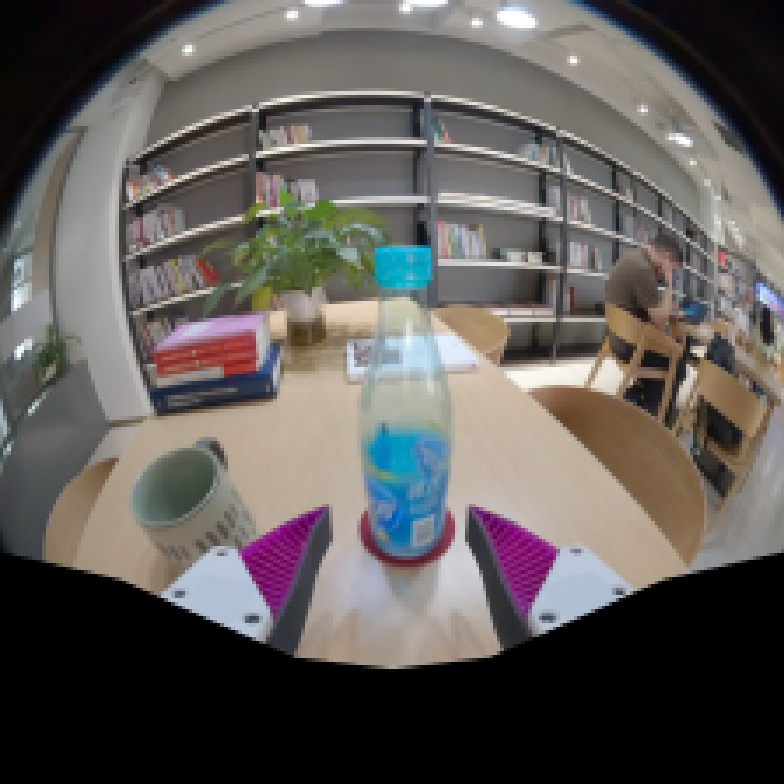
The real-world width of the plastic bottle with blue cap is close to 0.051 m.
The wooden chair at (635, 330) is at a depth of 1.178 m.
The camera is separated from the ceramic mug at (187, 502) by 0.230 m.
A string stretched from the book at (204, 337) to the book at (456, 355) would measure 0.460 m.
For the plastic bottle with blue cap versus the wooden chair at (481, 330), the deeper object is the wooden chair.
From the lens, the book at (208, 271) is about 1.635 m away.
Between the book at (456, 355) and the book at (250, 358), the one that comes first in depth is the book at (250, 358).
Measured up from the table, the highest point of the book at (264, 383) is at 0.048 m.
